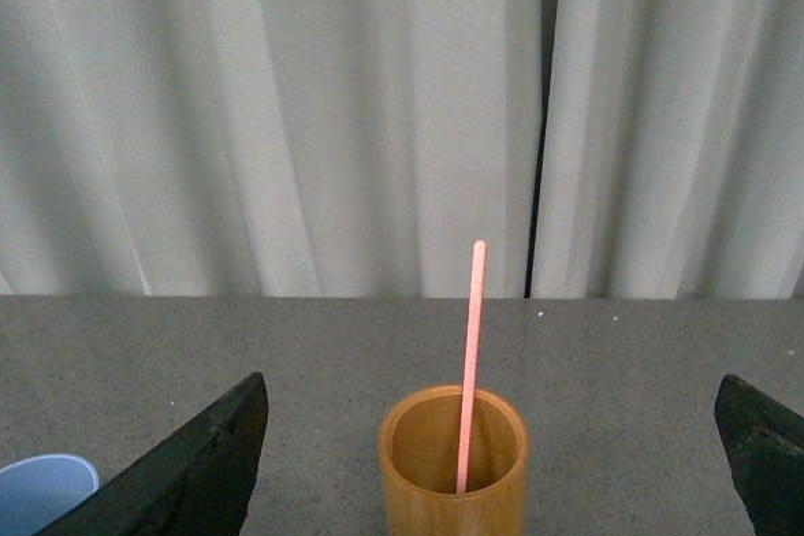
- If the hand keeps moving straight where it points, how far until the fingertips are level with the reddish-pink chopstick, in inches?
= 7.7
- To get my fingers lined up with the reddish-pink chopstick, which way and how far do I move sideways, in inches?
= right: 0.6
